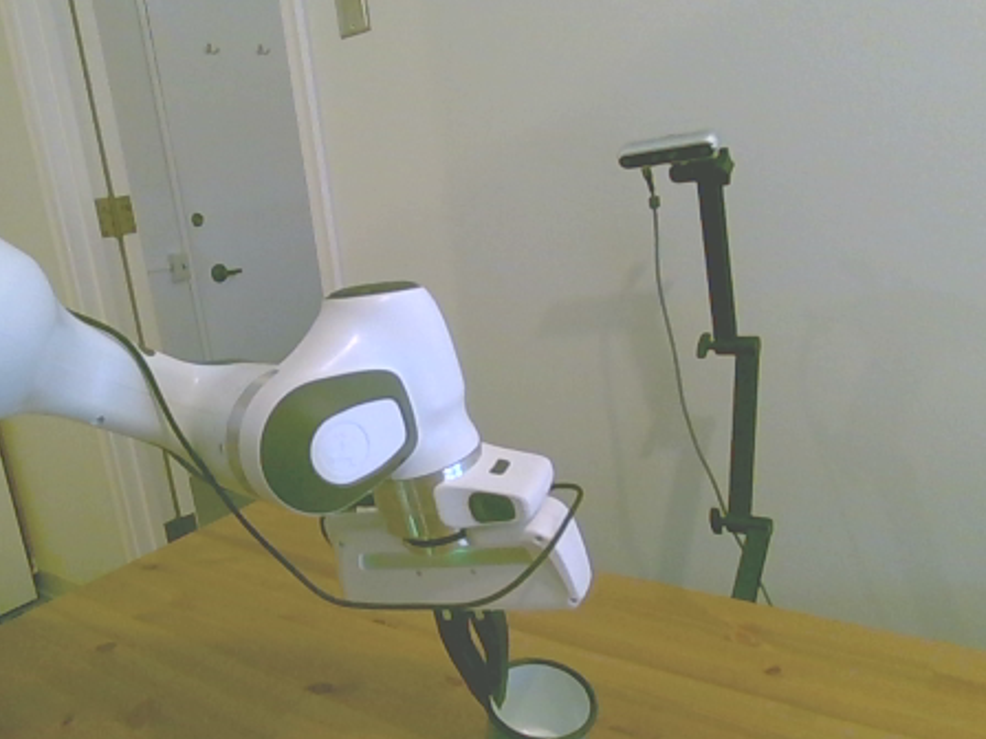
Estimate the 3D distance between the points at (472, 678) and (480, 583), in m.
0.10
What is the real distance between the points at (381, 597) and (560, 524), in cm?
16.5
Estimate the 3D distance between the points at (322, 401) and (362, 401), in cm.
2.5
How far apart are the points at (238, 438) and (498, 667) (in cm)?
28.3
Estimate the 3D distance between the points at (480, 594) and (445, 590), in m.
0.03
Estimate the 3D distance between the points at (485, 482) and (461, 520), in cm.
3.1
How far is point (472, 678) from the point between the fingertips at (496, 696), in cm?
2.9
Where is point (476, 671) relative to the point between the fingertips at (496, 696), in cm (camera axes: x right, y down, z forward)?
-1.7, -2.4, -1.5
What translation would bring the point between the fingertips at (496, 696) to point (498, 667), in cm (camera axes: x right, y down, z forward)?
-0.1, -3.1, -2.6
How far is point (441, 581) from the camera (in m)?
0.66
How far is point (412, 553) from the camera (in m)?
0.66
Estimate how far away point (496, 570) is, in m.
0.63
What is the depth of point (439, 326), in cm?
59.7
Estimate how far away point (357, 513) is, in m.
0.69
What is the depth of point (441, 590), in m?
0.66
